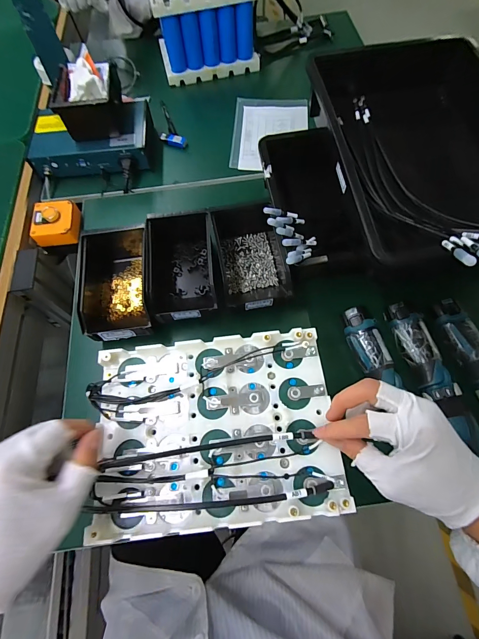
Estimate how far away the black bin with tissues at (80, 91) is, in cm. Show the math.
Opposite edges: (85, 50), (85, 142)
Real size ≈ 17.8 cm
Size in pixels = 142 - 50 = 92 px
Focal length ≈ 310 px
Distance from the camera = focal length × real size / size in pixels = 310 × 17.8 / 92 = 60.0 cm
